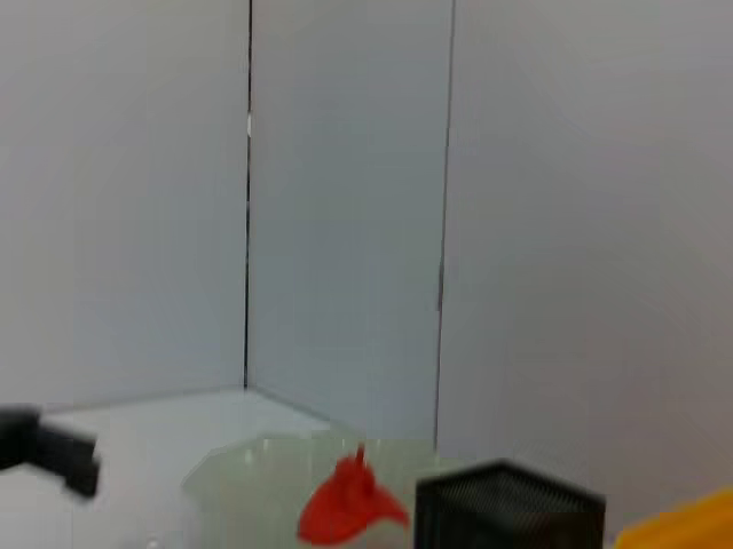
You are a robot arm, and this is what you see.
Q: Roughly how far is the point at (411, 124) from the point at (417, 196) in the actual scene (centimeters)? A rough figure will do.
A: 8 centimeters.
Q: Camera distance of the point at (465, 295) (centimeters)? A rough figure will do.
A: 67 centimeters.
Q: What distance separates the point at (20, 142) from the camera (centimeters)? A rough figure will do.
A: 81 centimeters.
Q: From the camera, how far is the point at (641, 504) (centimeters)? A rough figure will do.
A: 54 centimeters.
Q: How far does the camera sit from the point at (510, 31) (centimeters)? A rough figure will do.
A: 62 centimeters.
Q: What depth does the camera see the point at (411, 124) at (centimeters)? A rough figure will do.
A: 72 centimeters.
